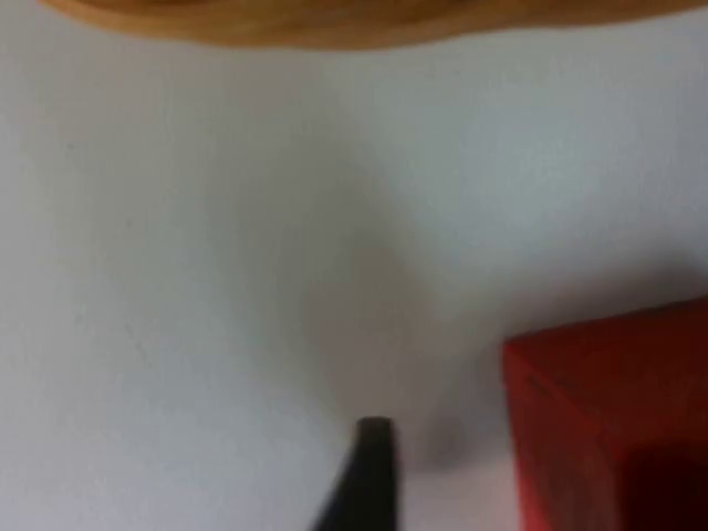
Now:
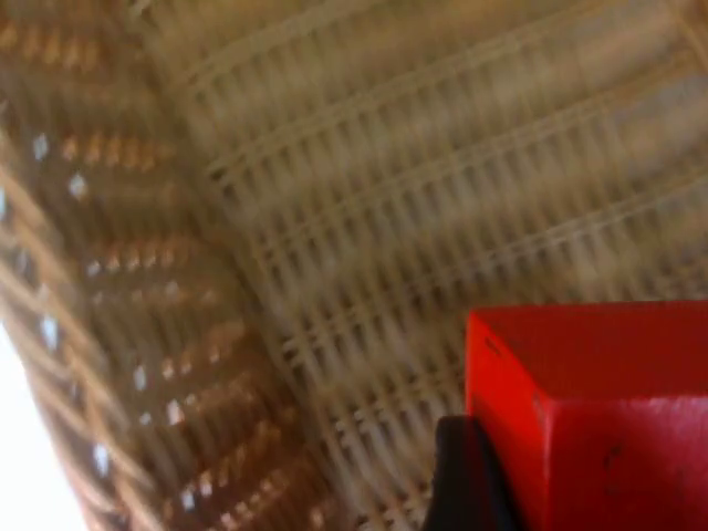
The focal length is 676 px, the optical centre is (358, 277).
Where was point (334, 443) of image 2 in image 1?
out of view
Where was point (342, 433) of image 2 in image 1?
out of view
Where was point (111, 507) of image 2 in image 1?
out of view
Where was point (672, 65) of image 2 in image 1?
out of view
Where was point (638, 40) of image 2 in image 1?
out of view
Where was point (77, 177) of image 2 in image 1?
out of view
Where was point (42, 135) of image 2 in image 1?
out of view
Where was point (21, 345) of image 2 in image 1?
out of view
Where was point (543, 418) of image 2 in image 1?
moved
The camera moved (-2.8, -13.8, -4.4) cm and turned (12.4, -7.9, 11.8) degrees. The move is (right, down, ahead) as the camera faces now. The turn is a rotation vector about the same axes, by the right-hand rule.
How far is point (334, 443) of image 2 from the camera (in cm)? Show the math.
Same point in image 1: out of view, so can't triangulate
Depth by eye ≈ 16.2 cm
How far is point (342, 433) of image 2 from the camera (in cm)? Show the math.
Same point in image 1: out of view, so can't triangulate
Depth by eye ≈ 16.3 cm
